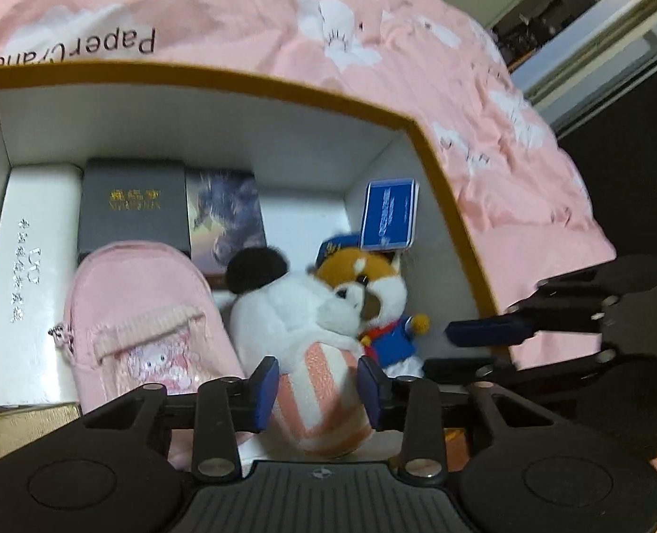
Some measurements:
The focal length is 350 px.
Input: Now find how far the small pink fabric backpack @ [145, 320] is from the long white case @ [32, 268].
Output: 0.086 m
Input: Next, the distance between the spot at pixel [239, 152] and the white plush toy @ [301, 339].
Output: 0.147 m
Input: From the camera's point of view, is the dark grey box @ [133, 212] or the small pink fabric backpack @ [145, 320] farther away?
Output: the dark grey box
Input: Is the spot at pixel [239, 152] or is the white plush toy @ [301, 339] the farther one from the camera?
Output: the spot at pixel [239, 152]
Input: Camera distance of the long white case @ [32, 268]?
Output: 0.148 m
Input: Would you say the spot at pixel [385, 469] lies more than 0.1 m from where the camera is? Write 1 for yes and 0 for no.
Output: 0
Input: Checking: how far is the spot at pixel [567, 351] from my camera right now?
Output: 0.256 m
